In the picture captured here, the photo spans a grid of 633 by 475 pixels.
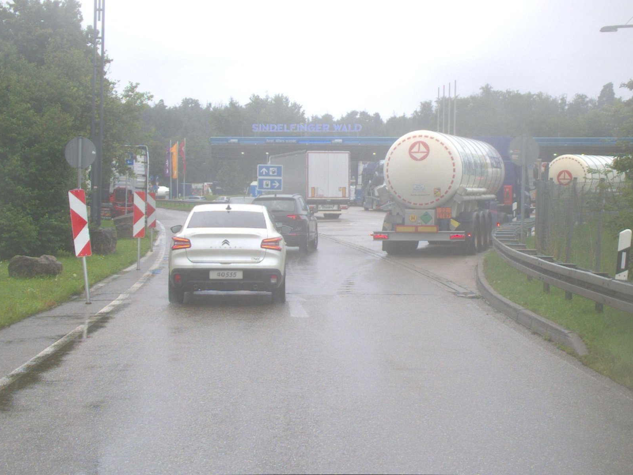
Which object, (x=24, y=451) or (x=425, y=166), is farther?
(x=425, y=166)

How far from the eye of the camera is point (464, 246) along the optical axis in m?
35.0

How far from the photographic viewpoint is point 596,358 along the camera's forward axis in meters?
14.0

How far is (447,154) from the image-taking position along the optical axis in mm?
35008

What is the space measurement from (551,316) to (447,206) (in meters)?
17.7

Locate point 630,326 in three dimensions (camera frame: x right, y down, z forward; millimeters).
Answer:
(3521, 995, 15195)

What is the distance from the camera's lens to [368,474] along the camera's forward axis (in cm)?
785

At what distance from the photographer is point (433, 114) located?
115 feet

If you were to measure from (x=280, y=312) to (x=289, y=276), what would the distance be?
535 mm

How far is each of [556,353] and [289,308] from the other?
570 cm

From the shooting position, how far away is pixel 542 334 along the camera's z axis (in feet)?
54.1

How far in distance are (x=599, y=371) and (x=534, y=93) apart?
73.4 ft

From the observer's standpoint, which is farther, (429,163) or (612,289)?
(429,163)

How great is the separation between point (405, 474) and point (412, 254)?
27145 mm

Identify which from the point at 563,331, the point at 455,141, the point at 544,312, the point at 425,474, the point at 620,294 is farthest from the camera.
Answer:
the point at 455,141

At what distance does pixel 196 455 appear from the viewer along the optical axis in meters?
8.42

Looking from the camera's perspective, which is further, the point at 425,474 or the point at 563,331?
the point at 563,331

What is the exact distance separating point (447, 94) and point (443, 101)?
262mm

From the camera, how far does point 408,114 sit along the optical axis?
116 feet

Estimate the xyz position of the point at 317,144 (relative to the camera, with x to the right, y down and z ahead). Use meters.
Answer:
(0.06, -5.31, 78.14)

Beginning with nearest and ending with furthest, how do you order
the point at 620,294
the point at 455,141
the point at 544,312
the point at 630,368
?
the point at 630,368, the point at 620,294, the point at 544,312, the point at 455,141

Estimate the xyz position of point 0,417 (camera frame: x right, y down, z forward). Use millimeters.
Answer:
(-2273, 1285, 9767)

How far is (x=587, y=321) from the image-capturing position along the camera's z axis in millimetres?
16061
